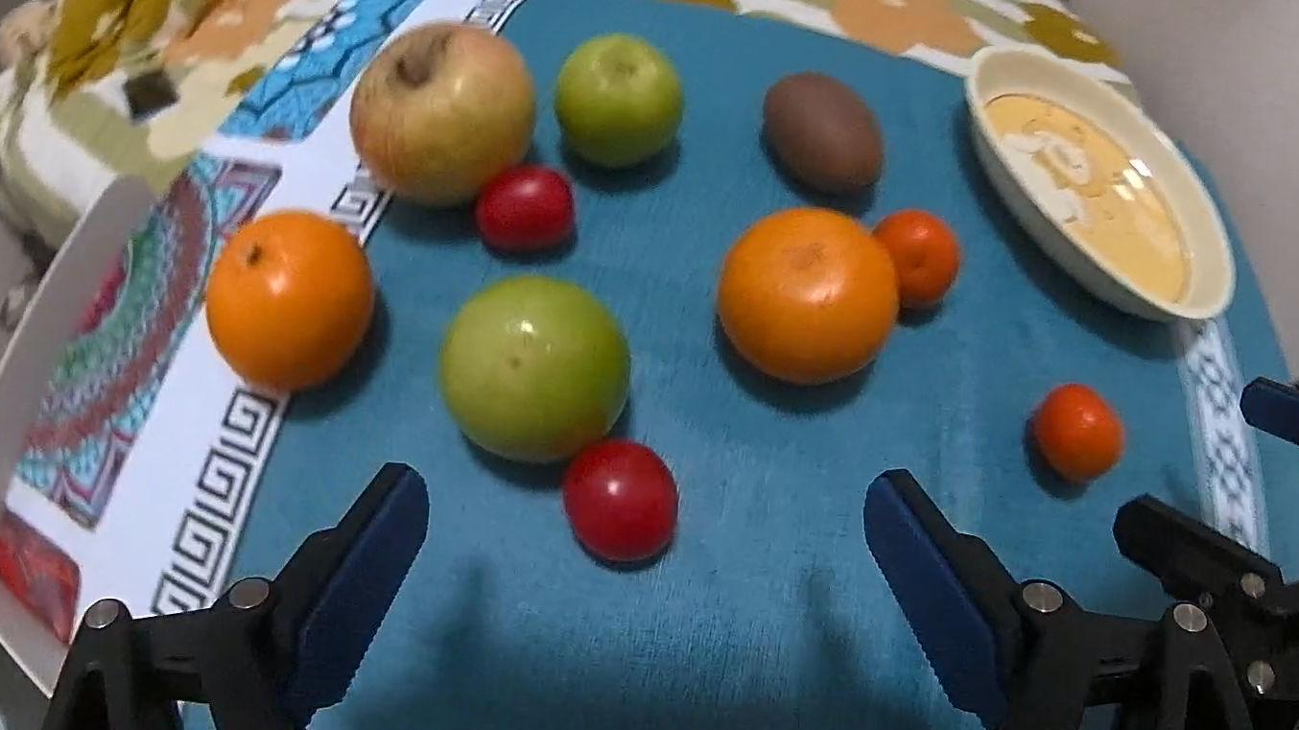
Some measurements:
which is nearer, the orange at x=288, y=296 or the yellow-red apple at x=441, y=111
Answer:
The orange
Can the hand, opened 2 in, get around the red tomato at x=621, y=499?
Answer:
Yes
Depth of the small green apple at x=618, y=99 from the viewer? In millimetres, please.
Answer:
About 208 mm
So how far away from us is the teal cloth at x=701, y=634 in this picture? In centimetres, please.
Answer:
About 15.2 cm
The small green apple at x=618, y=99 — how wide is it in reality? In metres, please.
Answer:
About 0.051 m
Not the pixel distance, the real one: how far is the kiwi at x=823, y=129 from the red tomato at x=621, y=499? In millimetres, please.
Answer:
About 163 mm
